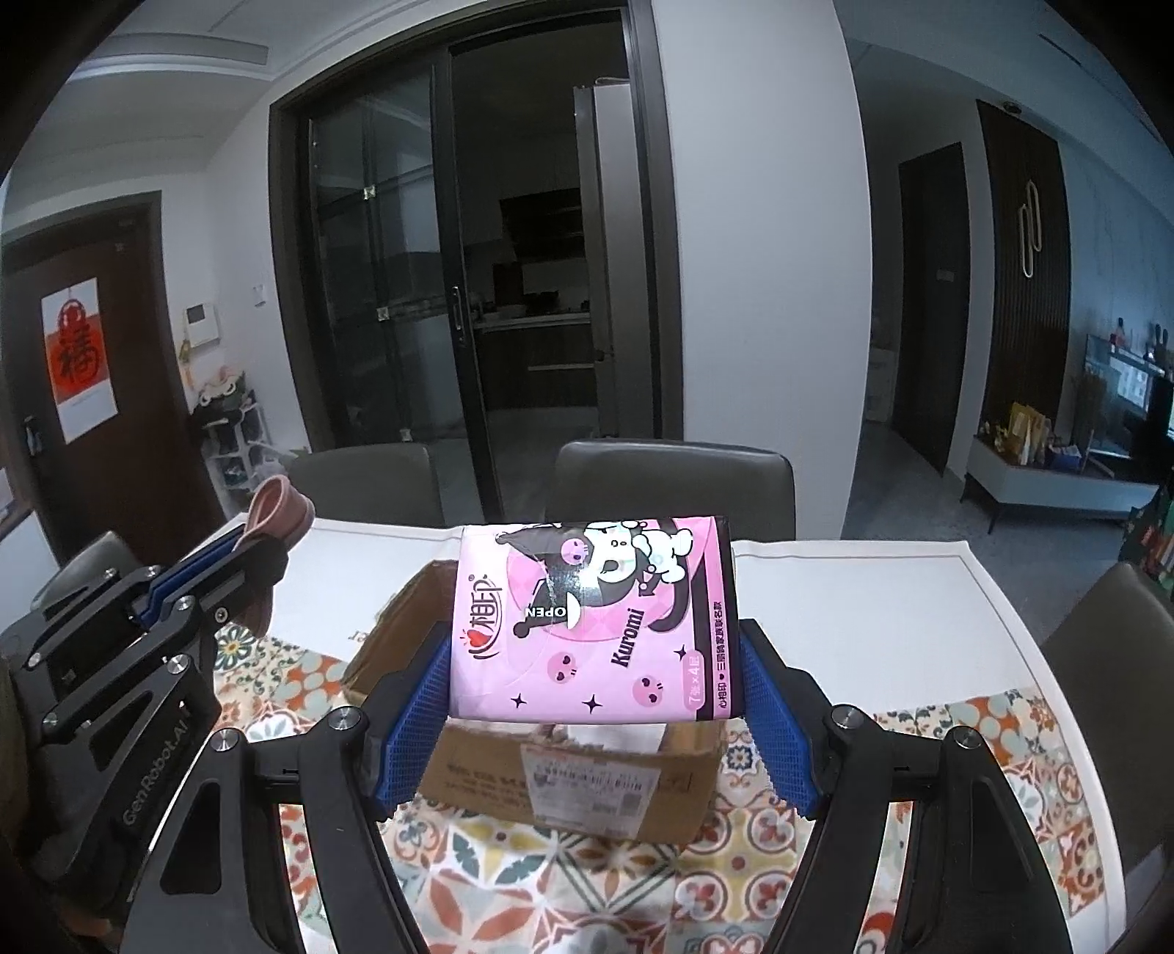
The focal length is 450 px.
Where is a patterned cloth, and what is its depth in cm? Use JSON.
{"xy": [551, 881], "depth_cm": 24.1}
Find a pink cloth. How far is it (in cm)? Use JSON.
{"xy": [276, 514], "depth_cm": 12.6}
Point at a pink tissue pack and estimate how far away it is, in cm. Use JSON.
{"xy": [595, 624], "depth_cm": 10.1}
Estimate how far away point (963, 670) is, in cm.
34.1
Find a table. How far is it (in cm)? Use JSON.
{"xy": [844, 610], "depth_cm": 45.9}
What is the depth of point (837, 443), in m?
1.290
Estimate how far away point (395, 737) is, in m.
0.070
